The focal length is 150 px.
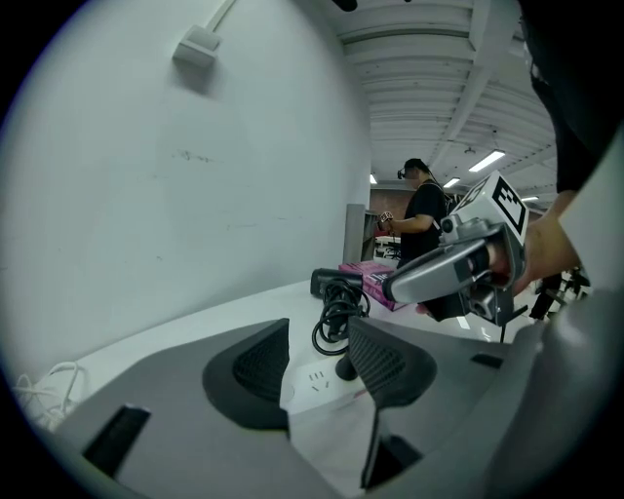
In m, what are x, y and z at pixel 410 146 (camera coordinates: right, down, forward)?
(2.090, -2.208, 2.435)

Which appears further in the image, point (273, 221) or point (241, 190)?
point (273, 221)

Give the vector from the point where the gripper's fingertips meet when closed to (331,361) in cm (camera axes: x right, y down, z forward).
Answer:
(1.4, 8.6, 4.6)

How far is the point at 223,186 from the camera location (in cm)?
28.3

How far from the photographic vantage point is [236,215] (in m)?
0.33

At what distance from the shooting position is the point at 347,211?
3.426 ft

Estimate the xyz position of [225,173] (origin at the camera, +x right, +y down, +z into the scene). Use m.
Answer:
(-0.196, -0.169, 0.279)

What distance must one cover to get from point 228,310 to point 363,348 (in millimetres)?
295

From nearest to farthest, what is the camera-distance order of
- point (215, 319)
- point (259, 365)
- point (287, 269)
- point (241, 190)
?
1. point (259, 365)
2. point (215, 319)
3. point (241, 190)
4. point (287, 269)

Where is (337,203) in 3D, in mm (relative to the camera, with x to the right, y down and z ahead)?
(150, -286, 882)

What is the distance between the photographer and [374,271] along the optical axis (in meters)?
0.45

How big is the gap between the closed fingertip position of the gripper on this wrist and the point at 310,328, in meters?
0.16

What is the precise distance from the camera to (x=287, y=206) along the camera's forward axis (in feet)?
1.59

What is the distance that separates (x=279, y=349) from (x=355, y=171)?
1.32m

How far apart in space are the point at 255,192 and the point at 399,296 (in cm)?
38.9

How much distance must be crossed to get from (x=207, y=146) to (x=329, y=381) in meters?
0.44

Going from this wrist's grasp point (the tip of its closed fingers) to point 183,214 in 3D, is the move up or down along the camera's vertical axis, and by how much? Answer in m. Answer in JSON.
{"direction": "up", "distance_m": 0.118}

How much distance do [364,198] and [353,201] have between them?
45.1 cm

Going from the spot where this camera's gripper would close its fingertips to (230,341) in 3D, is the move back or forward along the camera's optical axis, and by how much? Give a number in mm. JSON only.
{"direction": "back", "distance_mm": 52}

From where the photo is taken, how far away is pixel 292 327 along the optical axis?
0.25m

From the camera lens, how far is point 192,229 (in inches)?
9.45

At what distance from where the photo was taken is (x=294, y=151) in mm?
462

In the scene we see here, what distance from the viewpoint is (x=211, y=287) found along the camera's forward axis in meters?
0.29

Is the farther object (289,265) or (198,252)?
(289,265)

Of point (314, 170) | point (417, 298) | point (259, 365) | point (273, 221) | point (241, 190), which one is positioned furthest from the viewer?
point (314, 170)

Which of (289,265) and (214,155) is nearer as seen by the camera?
(214,155)

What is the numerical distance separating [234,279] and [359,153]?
1.40 meters
